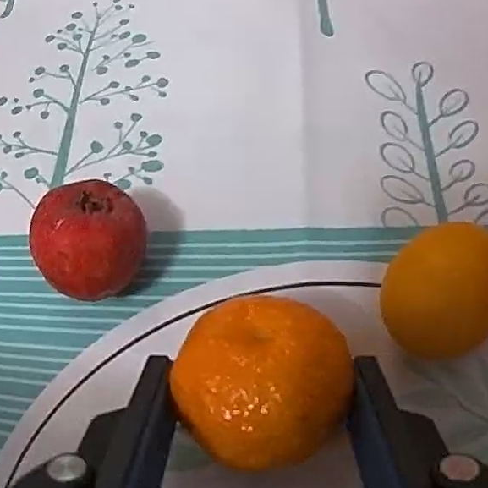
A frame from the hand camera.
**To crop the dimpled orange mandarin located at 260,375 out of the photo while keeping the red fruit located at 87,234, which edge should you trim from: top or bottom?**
bottom

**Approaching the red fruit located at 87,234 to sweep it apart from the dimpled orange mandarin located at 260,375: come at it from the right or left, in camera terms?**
right

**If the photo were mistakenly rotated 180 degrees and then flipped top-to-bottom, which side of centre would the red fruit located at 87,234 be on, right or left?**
right

